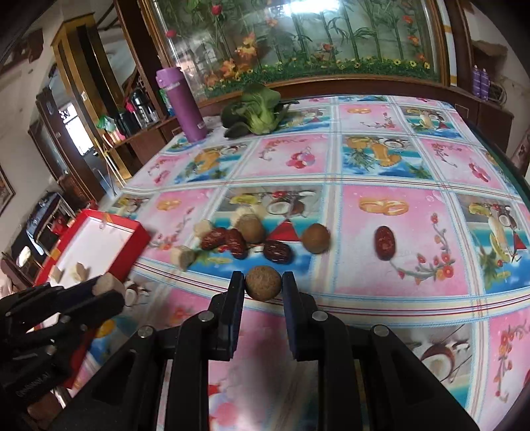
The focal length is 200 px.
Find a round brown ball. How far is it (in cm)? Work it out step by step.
Position in the image: (264, 280)
Edge pixels: (263, 265), (263, 301)
Apparent size = 301 − 265 = 36 px
True size ≈ 2.1 cm
Depth = focal length × true size ÷ apparent size = 200 × 2.1 ÷ 36 = 11.7 cm
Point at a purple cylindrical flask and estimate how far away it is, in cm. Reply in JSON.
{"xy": [172, 80], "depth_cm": 35.8}
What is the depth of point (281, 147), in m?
0.314
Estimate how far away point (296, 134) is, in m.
0.338
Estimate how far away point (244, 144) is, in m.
0.364
